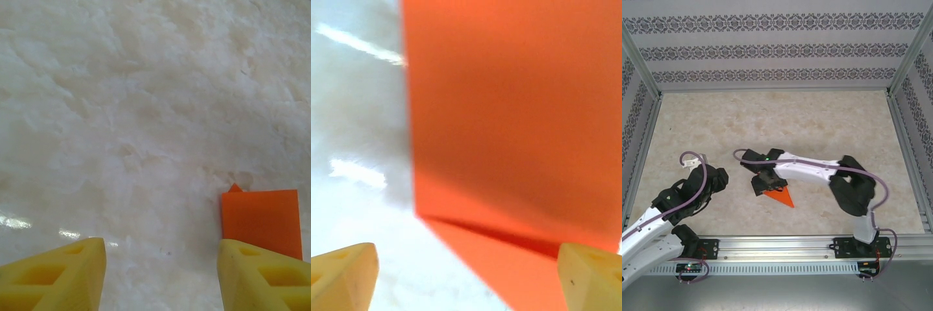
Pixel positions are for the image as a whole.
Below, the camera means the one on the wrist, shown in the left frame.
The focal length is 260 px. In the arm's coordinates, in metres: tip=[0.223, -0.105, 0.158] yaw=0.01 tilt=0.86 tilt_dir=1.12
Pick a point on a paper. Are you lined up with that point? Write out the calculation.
Paper: at (261, 220)
Going straight down, the gripper lands at: (83, 239)
Error right in the picture ≈ 0.153 m
Error up in the picture ≈ 0.020 m
Picture right, in the arm's axes = (cos(yaw), sin(yaw)) = (cos(0.01), sin(0.01)) = (1.000, 0.010)
Picture up, in the arm's axes = (-sin(yaw), cos(yaw)) = (-0.010, 1.000)
Move = error right * picture right + error up * picture up = 0.153 * (1.000, 0.010) + 0.020 * (-0.010, 1.000) = (0.153, 0.022) m
New position = tip + move = (0.223, -0.105) + (0.153, 0.022) = (0.376, -0.083) m
Distance to move = sqrt(0.153^2 + 0.022^2) = 0.155 m
Lined up (within 0.02 m)? 0.155 >= 0.02, so no
